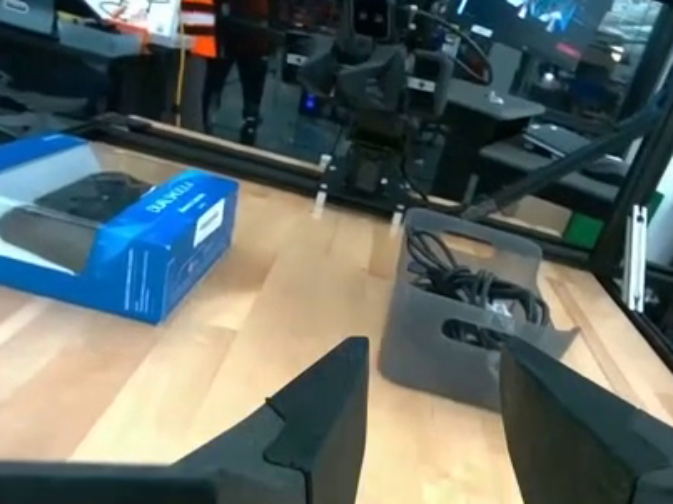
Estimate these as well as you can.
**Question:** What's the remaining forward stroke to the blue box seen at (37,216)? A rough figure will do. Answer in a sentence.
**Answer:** The forward offset of the blue box seen at (37,216) from the gripper's fingertips along the gripper's pointing direction is 259 mm.

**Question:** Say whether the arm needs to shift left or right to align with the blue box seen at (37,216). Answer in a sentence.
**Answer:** In this image, the blue box seen at (37,216) sits on the gripper's left.

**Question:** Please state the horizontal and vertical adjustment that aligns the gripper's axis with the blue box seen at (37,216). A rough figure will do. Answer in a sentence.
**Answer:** Aligning the claw with the blue box seen at (37,216) in the gripper frame takes 249 mm to the left and 36 mm down.

